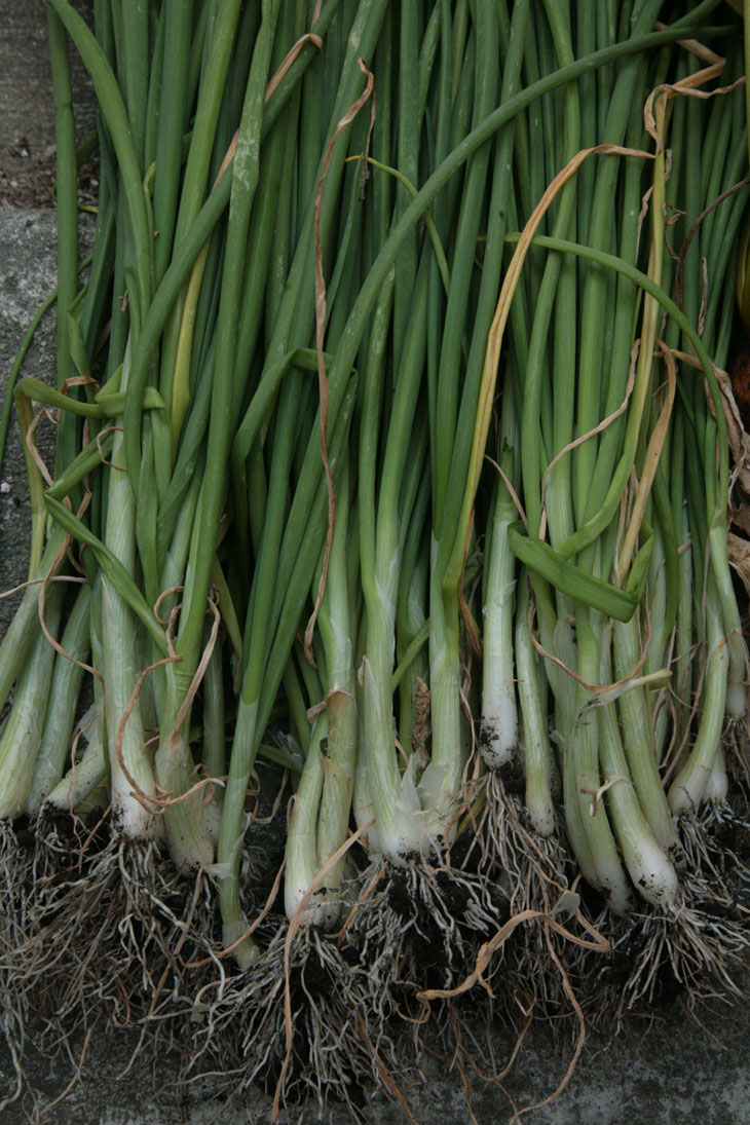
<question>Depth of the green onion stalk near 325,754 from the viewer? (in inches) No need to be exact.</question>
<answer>About 12 inches.</answer>
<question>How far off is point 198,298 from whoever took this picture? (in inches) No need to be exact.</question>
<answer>Estimated at 12 inches.</answer>
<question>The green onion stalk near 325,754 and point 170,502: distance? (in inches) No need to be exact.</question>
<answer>Estimated: 3 inches.</answer>
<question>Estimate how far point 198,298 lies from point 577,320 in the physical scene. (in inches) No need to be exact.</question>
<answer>Close to 4 inches.</answer>
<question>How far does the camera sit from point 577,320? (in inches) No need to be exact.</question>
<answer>The camera is 12 inches from point 577,320.</answer>
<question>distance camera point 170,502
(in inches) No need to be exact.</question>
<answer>12 inches or so.</answer>
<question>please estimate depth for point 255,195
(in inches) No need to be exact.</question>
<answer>Roughly 12 inches.</answer>
